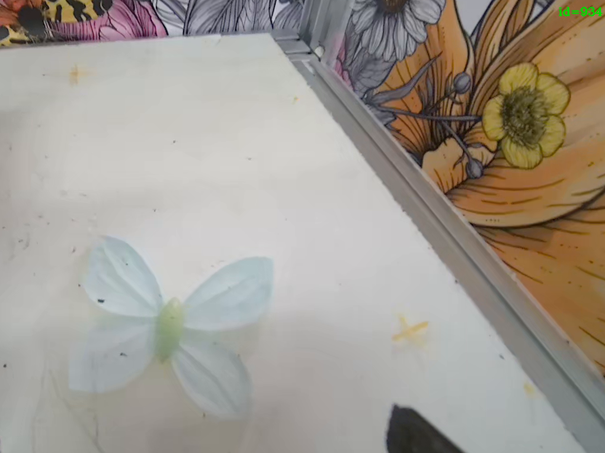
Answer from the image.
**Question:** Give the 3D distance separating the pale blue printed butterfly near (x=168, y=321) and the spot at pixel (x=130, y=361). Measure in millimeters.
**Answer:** About 26 millimetres.

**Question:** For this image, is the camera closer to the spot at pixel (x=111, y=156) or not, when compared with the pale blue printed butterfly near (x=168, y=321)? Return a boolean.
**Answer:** False

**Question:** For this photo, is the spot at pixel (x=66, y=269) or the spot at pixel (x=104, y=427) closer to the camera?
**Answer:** The spot at pixel (x=104, y=427).

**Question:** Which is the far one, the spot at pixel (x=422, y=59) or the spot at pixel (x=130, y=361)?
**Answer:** The spot at pixel (x=422, y=59).

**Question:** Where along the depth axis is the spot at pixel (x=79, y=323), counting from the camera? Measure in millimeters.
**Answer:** About 178 millimetres.

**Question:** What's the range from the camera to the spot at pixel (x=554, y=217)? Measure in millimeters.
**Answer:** About 318 millimetres.

